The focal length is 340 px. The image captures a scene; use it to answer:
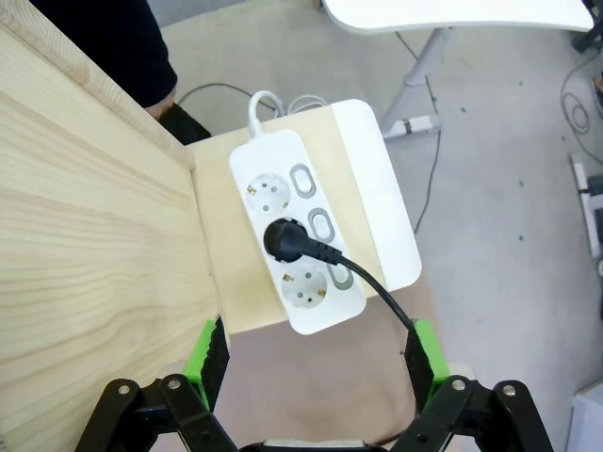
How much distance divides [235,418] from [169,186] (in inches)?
11.18

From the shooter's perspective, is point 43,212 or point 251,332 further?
point 251,332

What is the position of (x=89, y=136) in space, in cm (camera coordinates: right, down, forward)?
(-10.9, -5.0, 14.7)

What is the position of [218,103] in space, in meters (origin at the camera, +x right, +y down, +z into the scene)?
(-0.361, -0.561, 1.367)

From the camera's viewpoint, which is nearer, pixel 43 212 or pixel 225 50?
pixel 43 212

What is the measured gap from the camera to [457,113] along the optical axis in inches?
53.32

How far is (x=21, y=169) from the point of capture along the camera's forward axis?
0.092 metres

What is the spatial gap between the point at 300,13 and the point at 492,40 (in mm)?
1012

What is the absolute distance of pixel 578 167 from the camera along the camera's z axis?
1.292 metres

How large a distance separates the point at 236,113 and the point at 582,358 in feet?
6.821

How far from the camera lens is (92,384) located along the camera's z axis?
10.6 cm

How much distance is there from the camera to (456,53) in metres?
1.385

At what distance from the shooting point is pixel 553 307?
1.271 m

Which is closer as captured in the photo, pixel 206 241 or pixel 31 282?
pixel 31 282

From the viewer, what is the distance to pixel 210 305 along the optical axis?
0.293 metres

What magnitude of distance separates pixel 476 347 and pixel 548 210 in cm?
72.8

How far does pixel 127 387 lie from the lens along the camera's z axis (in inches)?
3.38

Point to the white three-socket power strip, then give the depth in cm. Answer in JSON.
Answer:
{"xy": [273, 158], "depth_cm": 29.6}
